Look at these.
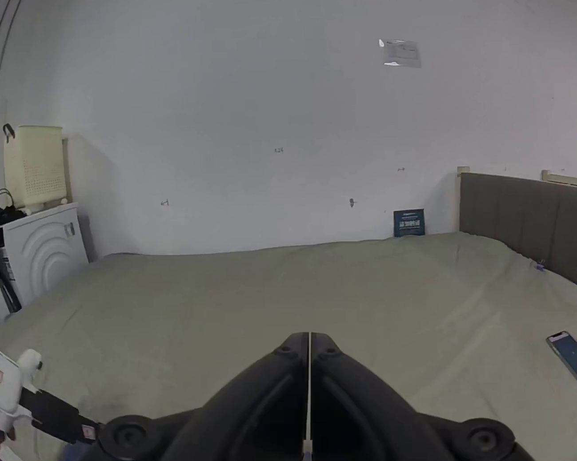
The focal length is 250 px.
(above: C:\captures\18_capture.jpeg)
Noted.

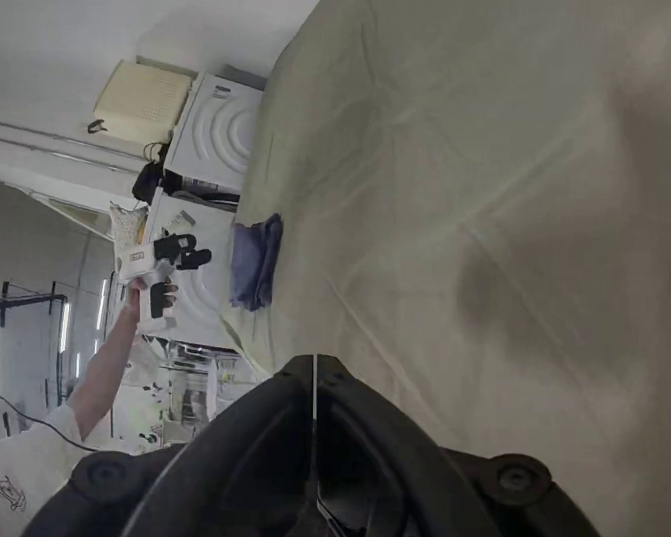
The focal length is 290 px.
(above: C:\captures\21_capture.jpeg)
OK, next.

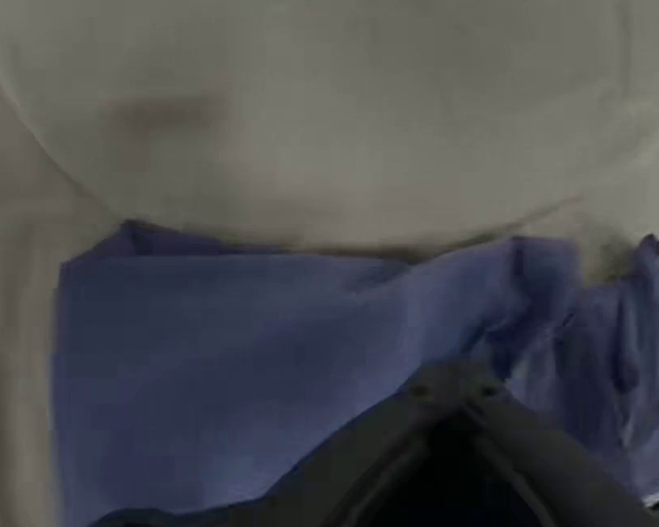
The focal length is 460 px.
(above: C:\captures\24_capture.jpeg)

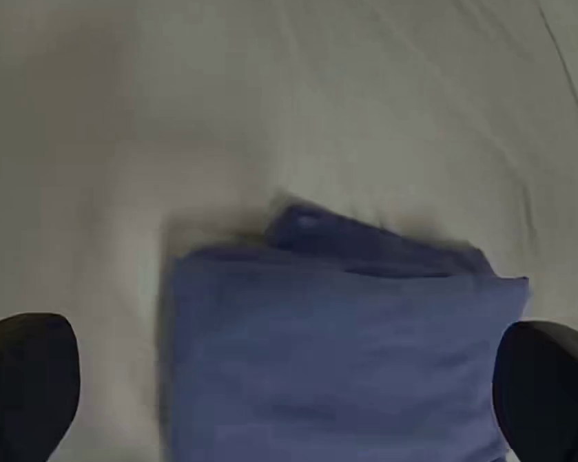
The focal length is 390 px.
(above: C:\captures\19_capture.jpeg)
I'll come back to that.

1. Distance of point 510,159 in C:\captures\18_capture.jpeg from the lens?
Its depth is about 1.085 m.
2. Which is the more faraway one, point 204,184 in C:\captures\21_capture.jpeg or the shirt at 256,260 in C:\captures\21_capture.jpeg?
Point 204,184 in C:\captures\21_capture.jpeg sits farther back.
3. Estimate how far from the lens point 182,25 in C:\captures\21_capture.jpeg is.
The depth is 0.880 m.
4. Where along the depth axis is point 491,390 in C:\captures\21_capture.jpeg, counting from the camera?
Depth: 0.131 m.
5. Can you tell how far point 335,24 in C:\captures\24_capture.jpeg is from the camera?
Estimated at 0.211 m.
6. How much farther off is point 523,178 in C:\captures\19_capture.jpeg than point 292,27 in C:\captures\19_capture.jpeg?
About 0.086 m.
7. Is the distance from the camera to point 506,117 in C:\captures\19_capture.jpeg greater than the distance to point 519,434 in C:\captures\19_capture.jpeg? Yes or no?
yes
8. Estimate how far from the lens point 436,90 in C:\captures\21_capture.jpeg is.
Roughly 0.192 m.
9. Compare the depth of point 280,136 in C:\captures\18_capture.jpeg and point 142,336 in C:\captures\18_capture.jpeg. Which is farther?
Point 280,136 in C:\captures\18_capture.jpeg is farther.
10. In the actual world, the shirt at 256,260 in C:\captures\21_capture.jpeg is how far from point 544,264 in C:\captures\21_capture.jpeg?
Somewhere around 0.441 m.
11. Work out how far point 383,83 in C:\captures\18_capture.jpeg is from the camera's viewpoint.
The depth is 1.061 m.
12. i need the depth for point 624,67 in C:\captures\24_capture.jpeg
Estimated at 0.294 m.
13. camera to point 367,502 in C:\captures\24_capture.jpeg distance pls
Around 0.071 m.
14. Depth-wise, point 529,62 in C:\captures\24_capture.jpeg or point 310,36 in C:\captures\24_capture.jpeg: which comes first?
Point 310,36 in C:\captures\24_capture.jpeg, I think.
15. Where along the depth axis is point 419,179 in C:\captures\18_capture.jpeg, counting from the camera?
Somewhere near 1.162 m.
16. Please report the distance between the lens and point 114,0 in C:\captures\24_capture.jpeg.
That's 0.176 m.
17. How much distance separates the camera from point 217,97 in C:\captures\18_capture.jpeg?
About 1.118 m from the camera.
